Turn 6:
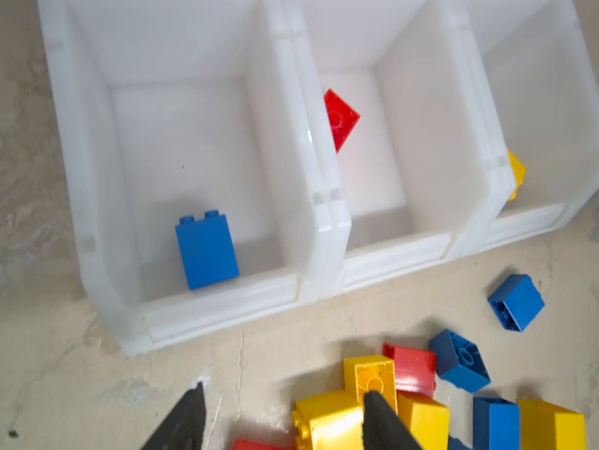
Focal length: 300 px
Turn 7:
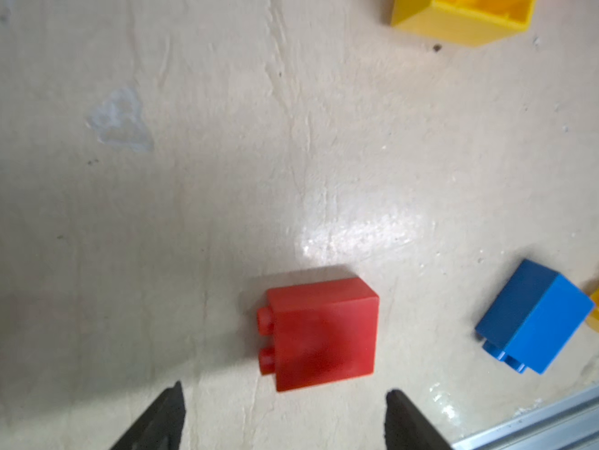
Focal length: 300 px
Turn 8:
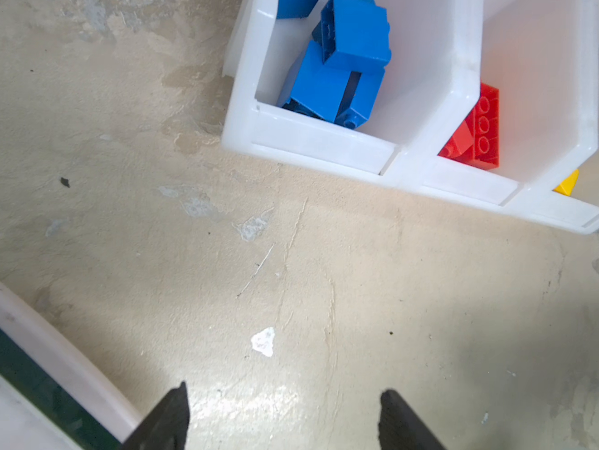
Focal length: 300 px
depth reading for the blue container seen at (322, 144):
18 centimetres
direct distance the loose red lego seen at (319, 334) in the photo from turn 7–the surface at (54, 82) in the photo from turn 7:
11 centimetres
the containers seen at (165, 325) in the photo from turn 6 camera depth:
17 centimetres
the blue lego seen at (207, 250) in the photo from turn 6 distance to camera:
19 centimetres
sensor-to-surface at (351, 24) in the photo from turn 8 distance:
18 centimetres
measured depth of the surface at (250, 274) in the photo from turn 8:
20 centimetres
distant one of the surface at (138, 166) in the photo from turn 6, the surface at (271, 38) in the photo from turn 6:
The surface at (138, 166) in the photo from turn 6
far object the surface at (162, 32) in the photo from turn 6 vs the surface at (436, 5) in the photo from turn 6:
The surface at (436, 5) in the photo from turn 6
